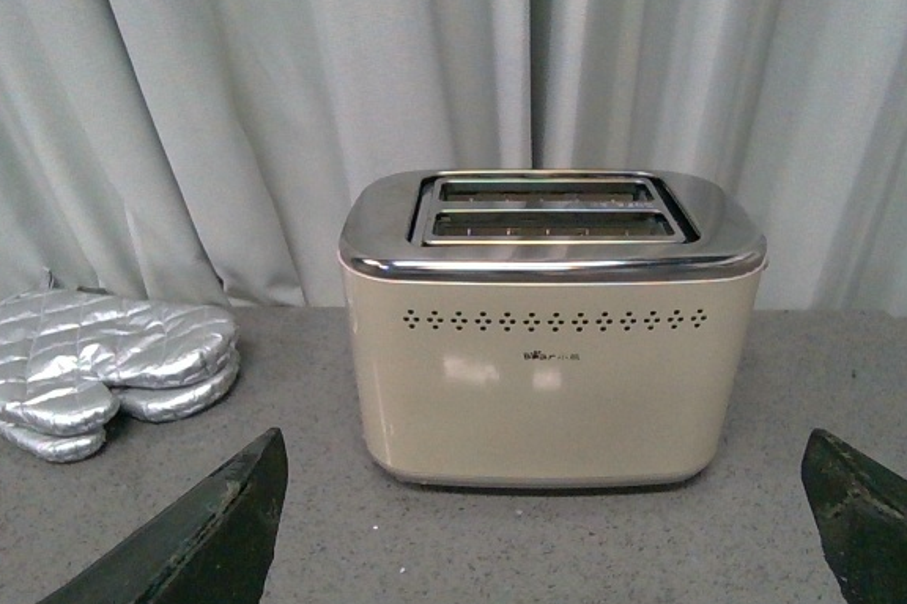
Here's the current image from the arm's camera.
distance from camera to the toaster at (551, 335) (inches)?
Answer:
Roughly 14.0 in from the viewpoint.
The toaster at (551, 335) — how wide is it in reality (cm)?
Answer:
Maybe 23.1 cm.
